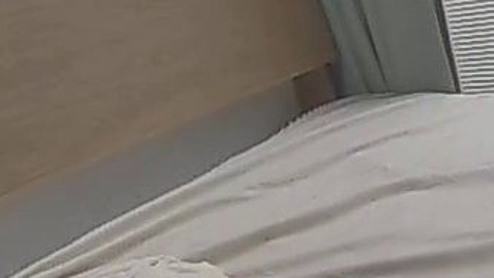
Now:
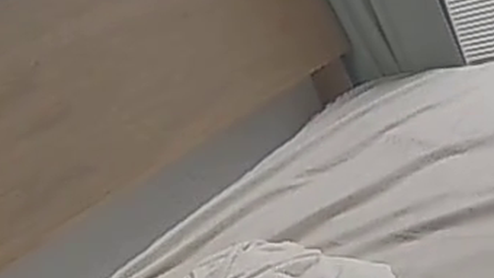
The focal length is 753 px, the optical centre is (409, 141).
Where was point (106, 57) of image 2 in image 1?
[63, 30]
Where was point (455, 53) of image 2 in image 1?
[449, 78]
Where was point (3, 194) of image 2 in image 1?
out of view
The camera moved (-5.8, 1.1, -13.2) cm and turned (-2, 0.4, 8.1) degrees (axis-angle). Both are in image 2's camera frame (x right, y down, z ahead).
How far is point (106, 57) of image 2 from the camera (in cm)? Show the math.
Match in image 1: (63, 30)
Lens distortion: too large to triangulate
Estimated depth ≈ 127.5 cm
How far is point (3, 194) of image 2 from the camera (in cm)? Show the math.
Match in image 1: out of view, so can't triangulate
Estimated depth ≈ 109.1 cm
